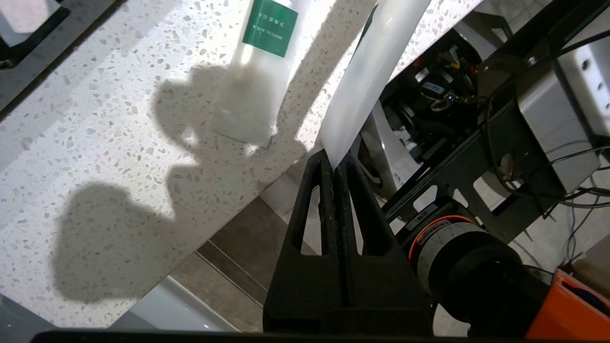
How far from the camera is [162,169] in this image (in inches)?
8.45

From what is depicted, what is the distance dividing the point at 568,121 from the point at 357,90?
1.157 feet

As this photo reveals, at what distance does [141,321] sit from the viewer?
0.491 metres

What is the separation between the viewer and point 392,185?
960 mm

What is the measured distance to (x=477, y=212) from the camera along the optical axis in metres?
0.363

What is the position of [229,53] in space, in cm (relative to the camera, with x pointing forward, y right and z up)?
(20.1, -4.9, 7.9)

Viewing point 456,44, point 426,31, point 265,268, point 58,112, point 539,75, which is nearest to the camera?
point 58,112

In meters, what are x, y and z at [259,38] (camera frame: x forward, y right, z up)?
(0.190, -0.028, 0.083)

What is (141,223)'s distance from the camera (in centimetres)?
22.3

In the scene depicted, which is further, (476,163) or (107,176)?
(476,163)

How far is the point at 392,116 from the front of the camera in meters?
0.937

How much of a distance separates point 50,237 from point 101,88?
11.1 centimetres

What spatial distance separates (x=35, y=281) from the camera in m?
0.221

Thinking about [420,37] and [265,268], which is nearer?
[420,37]

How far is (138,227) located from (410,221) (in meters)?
0.268

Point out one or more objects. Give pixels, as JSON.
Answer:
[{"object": "clear toothbrush packet", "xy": [372, 72]}]

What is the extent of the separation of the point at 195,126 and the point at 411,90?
2.742 feet

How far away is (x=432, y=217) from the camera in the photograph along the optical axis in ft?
1.087
